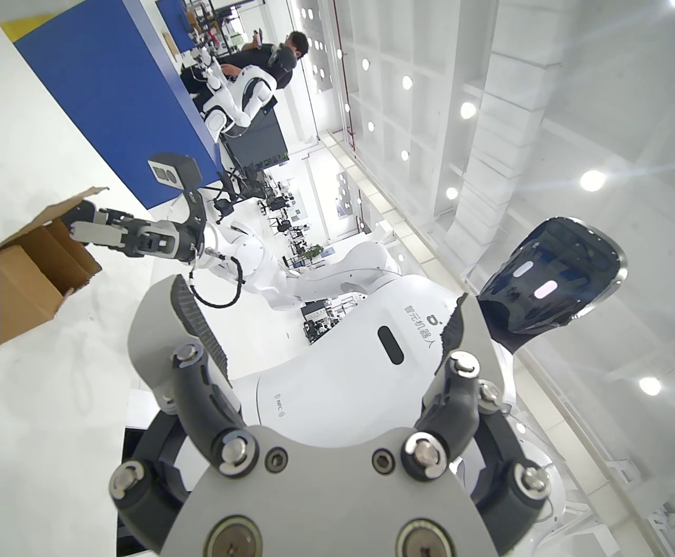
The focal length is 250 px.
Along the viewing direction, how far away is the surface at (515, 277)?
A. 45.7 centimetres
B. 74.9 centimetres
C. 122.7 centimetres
A
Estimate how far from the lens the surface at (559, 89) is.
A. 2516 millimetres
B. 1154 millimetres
A
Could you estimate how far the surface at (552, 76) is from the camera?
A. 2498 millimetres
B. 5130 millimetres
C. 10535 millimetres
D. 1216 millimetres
A
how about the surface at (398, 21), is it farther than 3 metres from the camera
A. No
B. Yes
B
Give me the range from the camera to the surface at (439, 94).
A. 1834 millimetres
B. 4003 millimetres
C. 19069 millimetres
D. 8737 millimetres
B
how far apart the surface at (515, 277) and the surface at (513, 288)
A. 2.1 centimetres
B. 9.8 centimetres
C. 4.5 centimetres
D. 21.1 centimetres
A
